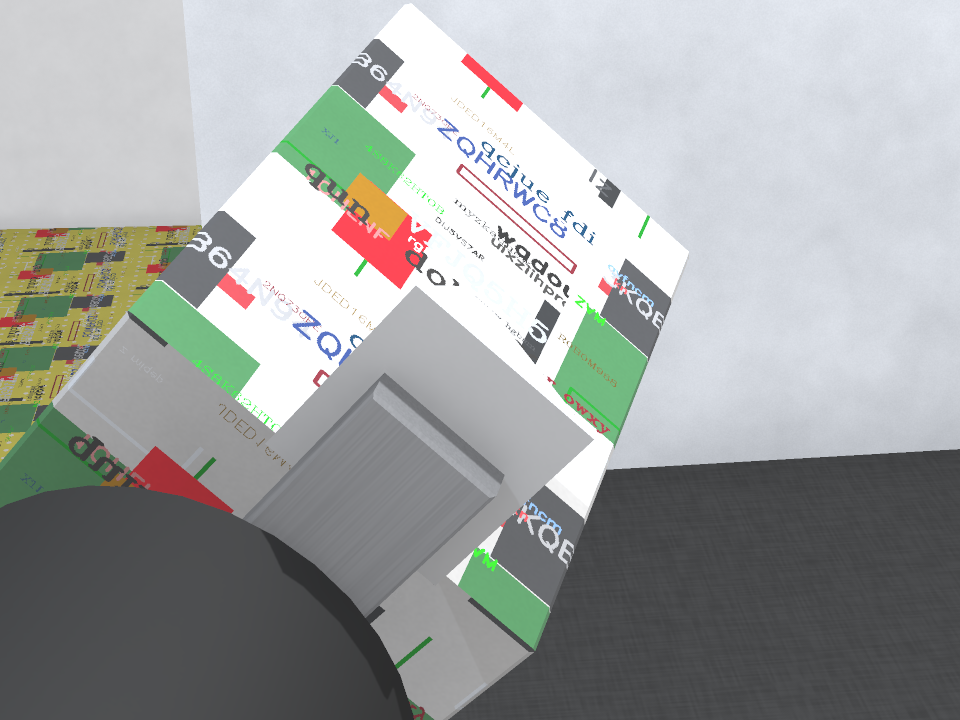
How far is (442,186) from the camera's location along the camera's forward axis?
0.318 metres

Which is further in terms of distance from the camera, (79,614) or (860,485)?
(860,485)

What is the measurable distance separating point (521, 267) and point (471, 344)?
10.9cm

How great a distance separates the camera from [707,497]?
33.57 inches

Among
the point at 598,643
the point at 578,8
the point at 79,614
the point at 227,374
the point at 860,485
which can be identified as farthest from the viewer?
the point at 860,485

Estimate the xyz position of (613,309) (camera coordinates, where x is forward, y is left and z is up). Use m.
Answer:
(0.330, -0.024, 0.009)

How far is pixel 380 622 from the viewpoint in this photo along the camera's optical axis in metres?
0.264

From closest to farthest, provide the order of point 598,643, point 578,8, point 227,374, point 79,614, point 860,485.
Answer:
point 79,614
point 227,374
point 598,643
point 578,8
point 860,485

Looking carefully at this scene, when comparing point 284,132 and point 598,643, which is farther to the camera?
point 284,132

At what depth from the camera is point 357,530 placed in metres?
0.218

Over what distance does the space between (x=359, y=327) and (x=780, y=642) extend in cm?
49.3

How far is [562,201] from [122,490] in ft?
0.468

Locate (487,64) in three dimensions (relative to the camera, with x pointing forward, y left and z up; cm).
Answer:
(79.7, -0.3, 13.0)

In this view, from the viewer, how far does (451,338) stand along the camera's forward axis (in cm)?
21.1

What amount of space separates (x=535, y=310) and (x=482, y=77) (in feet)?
0.199

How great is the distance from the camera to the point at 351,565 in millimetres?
221

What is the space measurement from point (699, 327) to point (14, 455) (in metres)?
0.614

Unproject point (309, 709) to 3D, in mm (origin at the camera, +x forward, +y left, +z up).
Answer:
(204, 19, -39)

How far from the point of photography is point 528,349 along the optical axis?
0.304m

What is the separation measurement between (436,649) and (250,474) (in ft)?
0.123

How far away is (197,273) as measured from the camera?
0.859 feet

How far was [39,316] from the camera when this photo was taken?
2.914 metres
